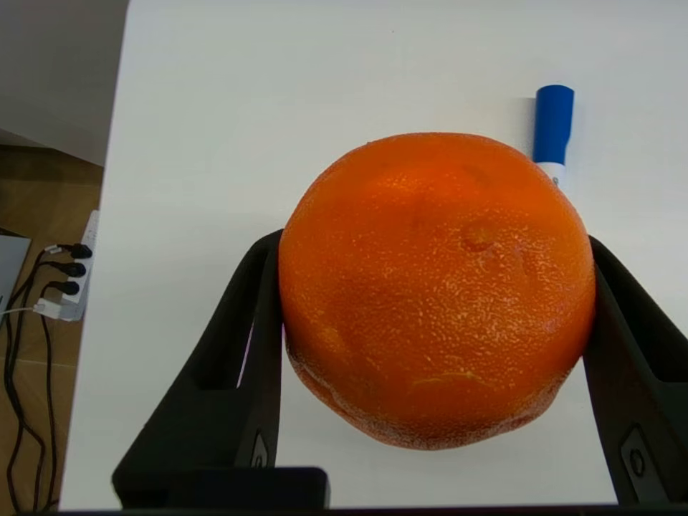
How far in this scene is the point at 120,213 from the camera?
0.897 feet

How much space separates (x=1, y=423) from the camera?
1.057 meters

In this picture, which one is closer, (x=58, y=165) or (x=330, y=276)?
(x=330, y=276)

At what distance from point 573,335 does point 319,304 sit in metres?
0.049

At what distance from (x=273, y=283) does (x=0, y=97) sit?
0.605 m

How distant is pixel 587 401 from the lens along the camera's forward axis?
214 mm

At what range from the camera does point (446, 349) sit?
7.8 centimetres

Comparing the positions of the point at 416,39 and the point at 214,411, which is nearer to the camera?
the point at 214,411

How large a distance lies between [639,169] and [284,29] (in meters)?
0.207

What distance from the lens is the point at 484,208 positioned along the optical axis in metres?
0.084

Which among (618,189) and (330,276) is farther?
(618,189)

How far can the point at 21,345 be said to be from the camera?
1067 mm

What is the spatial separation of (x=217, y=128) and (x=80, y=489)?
209mm

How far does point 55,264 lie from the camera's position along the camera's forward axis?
3.390 ft

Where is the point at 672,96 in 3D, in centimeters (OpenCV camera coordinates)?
(17.0, -8.4, 22.1)

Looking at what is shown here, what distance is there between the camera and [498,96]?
239 mm

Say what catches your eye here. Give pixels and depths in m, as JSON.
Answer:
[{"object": "orange", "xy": [436, 287], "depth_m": 0.080}]

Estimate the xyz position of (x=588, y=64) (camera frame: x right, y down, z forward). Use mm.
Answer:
(129, -103, 231)
